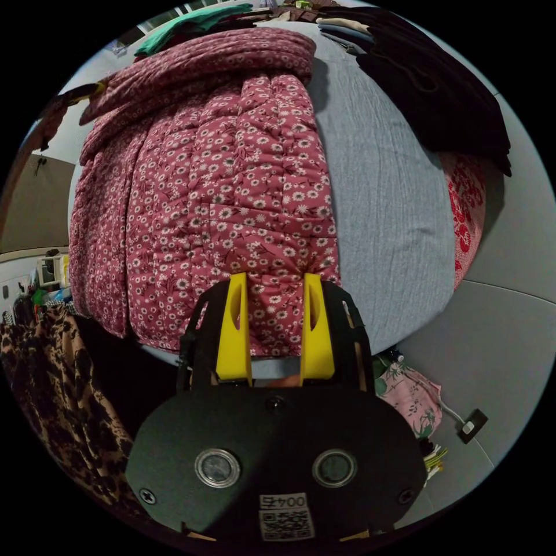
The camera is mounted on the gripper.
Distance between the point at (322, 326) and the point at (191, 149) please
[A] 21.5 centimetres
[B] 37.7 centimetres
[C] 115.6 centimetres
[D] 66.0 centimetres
A

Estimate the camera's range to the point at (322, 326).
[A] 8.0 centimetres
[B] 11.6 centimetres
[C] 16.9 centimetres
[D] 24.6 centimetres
A

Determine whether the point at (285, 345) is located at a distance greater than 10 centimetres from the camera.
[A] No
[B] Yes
B

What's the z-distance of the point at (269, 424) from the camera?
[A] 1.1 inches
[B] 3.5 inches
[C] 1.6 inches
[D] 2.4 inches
C

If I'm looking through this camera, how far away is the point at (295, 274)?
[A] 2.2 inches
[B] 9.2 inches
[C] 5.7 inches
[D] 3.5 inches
C

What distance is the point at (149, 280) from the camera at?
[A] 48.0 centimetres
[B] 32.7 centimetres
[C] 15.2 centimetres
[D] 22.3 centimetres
C

